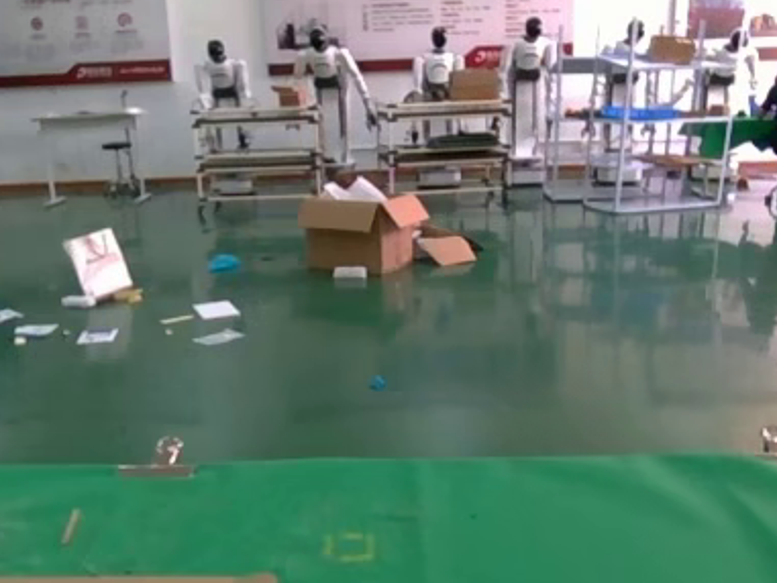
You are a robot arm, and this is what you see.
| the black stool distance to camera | 7377 millimeters |
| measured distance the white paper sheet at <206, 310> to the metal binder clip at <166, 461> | 3457 millimeters |
